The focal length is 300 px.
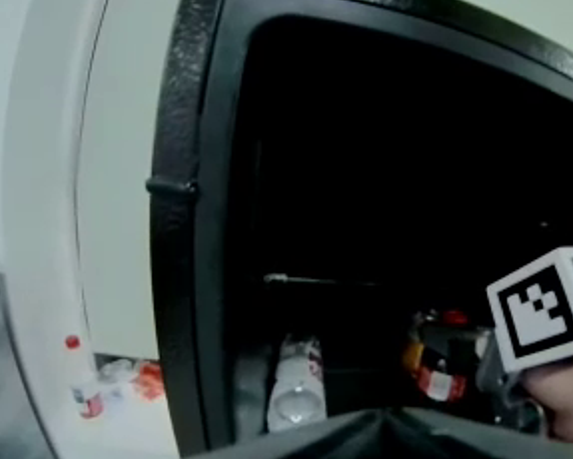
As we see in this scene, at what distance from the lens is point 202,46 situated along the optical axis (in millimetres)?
141

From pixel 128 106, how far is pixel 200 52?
0.668 metres

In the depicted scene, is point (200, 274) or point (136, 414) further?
point (136, 414)

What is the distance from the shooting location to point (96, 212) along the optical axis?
28.53 inches

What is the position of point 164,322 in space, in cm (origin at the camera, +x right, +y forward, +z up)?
(-6.5, 15.5, -4.7)

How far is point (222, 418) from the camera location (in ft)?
0.558

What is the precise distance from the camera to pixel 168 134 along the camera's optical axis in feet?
0.476

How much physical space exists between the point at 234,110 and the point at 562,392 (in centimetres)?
24.8

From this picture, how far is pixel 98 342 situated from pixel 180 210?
84.9cm

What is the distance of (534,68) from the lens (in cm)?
12.6

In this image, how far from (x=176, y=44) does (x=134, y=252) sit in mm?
697

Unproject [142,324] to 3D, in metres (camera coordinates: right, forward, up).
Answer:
(-0.390, 0.779, -0.239)

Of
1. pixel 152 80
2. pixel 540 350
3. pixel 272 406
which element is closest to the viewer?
pixel 540 350

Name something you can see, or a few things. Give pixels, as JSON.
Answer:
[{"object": "bottle", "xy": [440, 358]}]

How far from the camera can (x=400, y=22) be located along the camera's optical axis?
0.130 metres

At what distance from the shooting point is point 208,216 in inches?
5.96

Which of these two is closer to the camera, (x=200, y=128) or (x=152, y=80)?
(x=200, y=128)

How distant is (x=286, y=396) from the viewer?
28.6 centimetres
